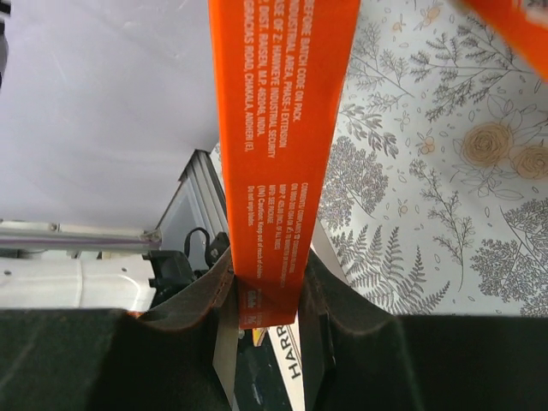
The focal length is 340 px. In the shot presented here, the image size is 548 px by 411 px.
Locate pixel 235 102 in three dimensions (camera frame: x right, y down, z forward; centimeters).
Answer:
(-0.7, -2.0, 6.3)

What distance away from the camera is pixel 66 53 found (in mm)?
491

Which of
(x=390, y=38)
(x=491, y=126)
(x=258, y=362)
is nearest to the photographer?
(x=491, y=126)

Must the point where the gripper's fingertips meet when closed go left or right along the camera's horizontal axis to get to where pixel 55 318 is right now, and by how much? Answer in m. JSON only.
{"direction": "left", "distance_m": 0.021}

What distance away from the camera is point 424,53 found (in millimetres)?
348

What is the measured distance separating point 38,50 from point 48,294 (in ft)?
1.143

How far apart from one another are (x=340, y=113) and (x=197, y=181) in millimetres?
383

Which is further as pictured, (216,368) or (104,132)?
(104,132)

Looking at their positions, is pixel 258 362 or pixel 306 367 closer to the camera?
pixel 306 367

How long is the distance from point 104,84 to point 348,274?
0.484 metres

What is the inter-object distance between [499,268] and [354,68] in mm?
281

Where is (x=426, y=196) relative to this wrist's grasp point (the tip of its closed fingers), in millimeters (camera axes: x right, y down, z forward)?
(150, -32, 178)

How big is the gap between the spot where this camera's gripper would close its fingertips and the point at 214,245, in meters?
0.475

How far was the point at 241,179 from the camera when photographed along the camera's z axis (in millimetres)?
76

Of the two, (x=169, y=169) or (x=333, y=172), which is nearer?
(x=333, y=172)

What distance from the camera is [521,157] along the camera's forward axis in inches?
10.63

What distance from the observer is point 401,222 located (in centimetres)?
34.4

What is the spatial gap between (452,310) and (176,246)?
23.31 inches

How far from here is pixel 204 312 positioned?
0.075m

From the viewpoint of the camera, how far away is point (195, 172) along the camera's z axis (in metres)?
0.726

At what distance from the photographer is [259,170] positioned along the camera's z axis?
7.5 centimetres

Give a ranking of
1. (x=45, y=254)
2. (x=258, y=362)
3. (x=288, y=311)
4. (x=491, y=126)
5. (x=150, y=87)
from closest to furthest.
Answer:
(x=288, y=311) → (x=491, y=126) → (x=258, y=362) → (x=150, y=87) → (x=45, y=254)

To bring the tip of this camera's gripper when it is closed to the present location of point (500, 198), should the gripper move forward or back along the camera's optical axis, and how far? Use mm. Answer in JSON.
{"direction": "forward", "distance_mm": 129}

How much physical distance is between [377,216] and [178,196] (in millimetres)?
530

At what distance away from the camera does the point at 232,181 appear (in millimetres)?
77

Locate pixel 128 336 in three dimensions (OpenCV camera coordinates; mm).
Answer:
(-16, 14, 38)

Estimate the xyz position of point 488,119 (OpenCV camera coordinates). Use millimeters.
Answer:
(189, -79, 293)
